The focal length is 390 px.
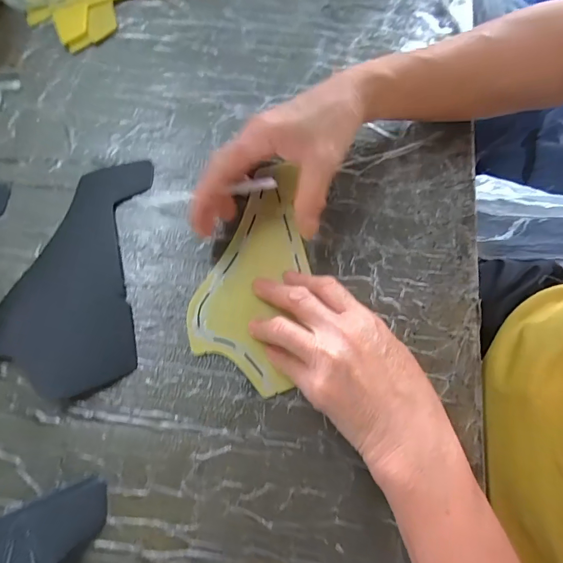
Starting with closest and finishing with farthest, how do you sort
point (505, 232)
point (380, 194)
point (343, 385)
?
point (343, 385)
point (380, 194)
point (505, 232)

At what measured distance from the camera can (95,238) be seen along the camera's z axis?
316 millimetres

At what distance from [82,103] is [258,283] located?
232mm

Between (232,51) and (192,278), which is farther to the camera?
(232,51)

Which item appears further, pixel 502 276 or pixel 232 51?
pixel 502 276

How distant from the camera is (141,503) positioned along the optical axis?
26.7cm

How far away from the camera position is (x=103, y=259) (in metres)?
0.312

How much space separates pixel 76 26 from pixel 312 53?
222 mm

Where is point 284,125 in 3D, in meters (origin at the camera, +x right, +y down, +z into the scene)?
(0.002, -0.105, 0.263)

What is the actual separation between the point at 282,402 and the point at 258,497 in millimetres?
65

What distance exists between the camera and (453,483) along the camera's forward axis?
0.689 feet

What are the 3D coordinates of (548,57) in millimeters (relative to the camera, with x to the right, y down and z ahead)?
(197, -165, 287)

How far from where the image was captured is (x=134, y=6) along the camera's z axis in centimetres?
38.0

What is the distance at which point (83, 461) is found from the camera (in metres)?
0.271

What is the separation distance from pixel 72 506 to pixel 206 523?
8.9cm

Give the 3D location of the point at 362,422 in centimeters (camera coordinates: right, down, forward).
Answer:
(4.7, 8.2, 22.6)

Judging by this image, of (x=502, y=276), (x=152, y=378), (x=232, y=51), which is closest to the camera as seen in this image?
(x=152, y=378)

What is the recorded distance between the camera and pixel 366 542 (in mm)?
260

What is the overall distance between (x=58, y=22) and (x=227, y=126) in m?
0.193

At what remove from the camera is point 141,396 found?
0.940 ft

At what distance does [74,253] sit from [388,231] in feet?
0.840

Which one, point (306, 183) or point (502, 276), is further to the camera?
point (502, 276)

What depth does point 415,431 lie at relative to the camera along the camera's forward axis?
21.8 cm
